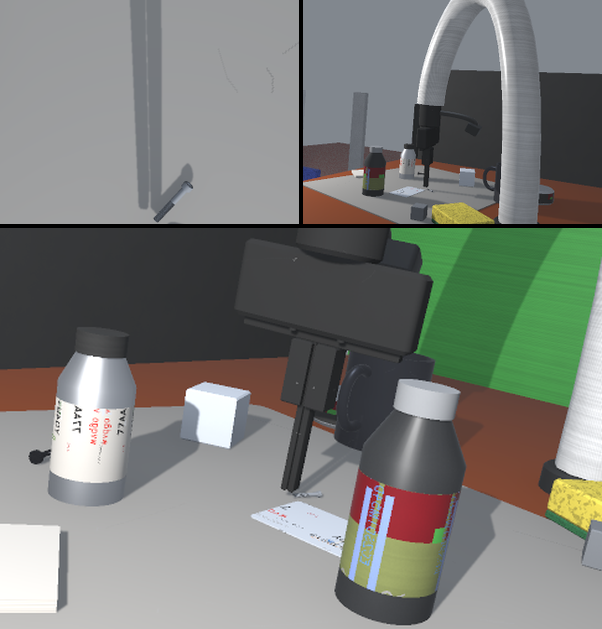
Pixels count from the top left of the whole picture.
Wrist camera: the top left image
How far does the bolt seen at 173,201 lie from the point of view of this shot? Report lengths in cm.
17.8 cm
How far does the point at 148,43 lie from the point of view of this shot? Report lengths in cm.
16.0 cm
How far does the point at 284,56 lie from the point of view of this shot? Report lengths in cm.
16.2 cm
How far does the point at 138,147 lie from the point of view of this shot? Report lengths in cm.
17.4 cm
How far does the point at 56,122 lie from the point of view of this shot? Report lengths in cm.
17.0 cm
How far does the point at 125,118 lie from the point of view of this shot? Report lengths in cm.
17.0 cm
